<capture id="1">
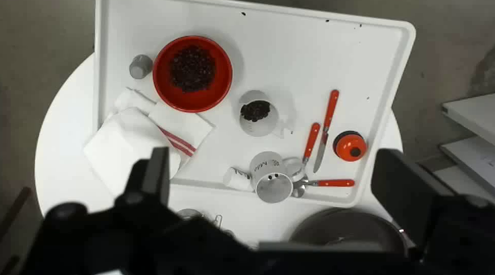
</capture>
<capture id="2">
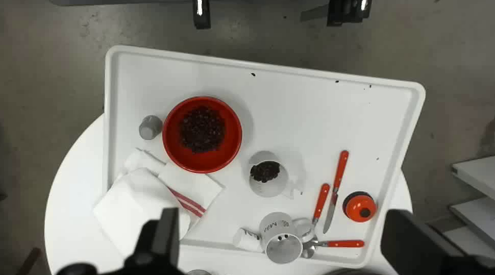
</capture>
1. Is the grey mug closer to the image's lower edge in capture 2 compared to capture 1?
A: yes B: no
A: yes
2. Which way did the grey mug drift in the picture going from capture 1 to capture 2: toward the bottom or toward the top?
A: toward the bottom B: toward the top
A: toward the bottom
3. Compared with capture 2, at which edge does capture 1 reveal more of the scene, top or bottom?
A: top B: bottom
B: bottom
